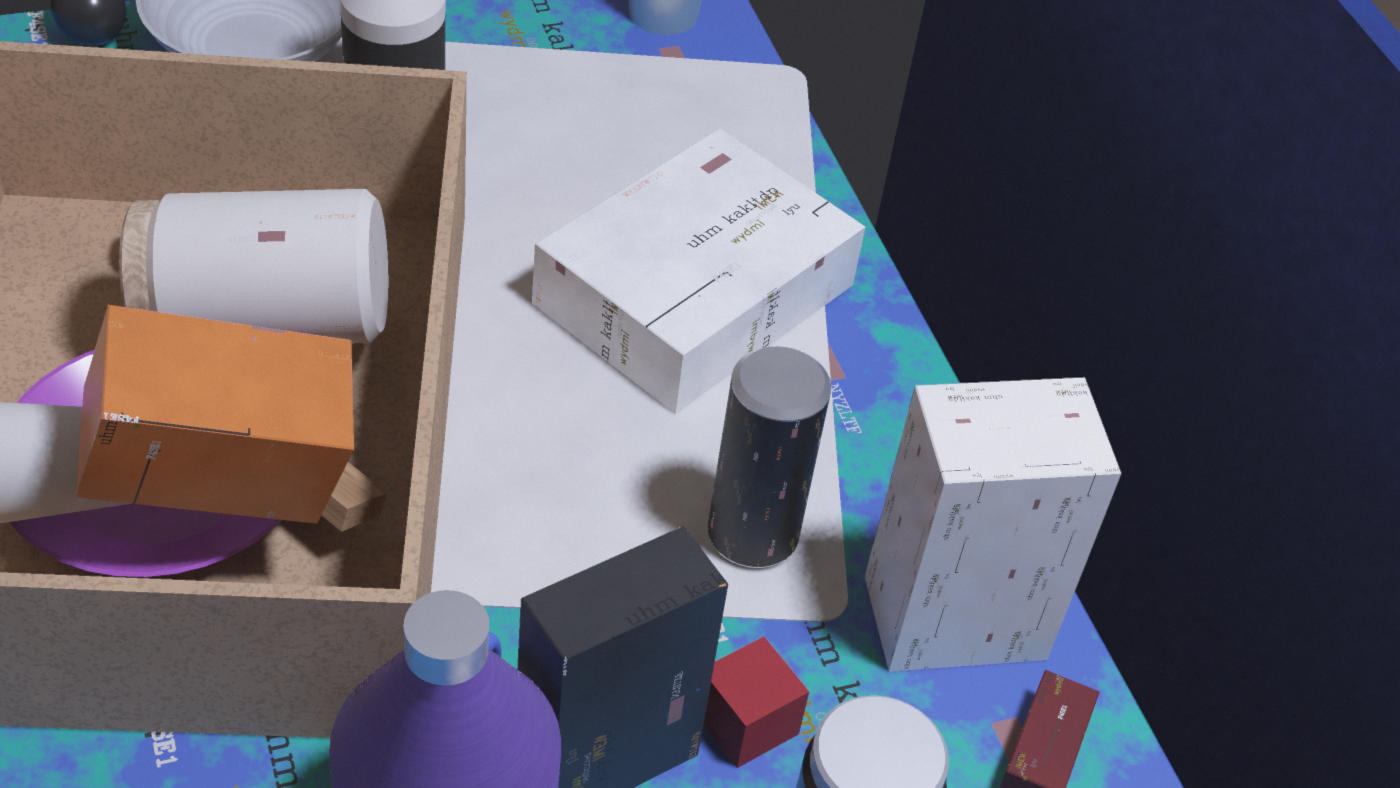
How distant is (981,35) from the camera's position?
1.581m

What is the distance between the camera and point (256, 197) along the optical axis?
3.649ft

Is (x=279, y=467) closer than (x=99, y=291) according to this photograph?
Yes

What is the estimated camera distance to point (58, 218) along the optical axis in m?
1.246

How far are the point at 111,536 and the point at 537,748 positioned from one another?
17.06 inches

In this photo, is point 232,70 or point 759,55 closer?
point 232,70

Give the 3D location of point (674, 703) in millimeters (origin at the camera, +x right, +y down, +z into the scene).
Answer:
(-13, 153, 973)

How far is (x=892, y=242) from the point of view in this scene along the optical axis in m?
1.829

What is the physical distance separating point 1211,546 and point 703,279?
0.438 m

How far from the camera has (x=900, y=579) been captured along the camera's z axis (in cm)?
104.6

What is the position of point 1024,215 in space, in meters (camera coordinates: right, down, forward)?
(0.258, -0.142, 1.564)

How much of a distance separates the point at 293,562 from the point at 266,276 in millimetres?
159

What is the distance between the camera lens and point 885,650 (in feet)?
3.552

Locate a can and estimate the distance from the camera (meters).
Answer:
[767,455], 1.039 meters

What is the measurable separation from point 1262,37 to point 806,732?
0.523 m

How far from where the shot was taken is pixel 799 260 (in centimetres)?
121.3

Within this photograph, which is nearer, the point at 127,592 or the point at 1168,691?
the point at 127,592

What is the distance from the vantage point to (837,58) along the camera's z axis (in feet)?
8.612
